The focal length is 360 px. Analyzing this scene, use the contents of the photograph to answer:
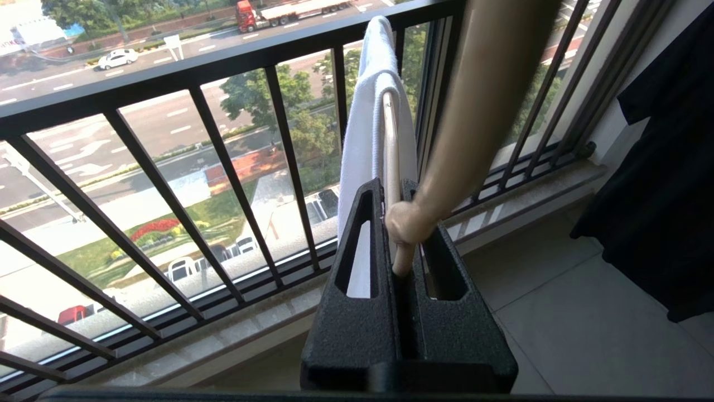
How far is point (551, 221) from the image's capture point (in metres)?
1.40

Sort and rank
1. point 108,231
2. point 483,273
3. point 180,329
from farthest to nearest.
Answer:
point 483,273 → point 180,329 → point 108,231

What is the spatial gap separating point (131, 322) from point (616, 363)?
4.559 ft

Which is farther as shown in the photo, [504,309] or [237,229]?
[504,309]

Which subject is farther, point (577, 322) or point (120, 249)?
point (577, 322)

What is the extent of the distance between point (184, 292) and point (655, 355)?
1.43m

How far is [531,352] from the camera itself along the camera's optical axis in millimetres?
1153

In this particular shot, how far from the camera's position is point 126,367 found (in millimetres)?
906

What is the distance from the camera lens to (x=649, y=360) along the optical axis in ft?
3.76

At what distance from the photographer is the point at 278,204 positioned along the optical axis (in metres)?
0.84

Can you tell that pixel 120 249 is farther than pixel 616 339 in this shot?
No

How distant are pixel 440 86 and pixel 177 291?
0.76m

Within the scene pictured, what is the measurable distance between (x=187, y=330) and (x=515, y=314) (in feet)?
3.31

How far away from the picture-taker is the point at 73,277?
67.5 centimetres

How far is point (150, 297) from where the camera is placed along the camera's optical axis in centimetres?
86.7

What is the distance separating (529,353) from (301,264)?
77.4 cm

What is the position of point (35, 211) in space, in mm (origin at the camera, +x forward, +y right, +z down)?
(568, -517, 7)

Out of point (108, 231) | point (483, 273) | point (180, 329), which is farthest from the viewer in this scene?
point (483, 273)

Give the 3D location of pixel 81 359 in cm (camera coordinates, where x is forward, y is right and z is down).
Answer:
(86.5, -67.6, 36.8)

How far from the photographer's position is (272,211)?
84.6cm

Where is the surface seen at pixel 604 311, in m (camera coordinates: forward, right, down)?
(1.224, 0.823, 0.352)

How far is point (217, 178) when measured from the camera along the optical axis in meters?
0.69

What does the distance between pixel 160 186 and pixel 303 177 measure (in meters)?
0.28
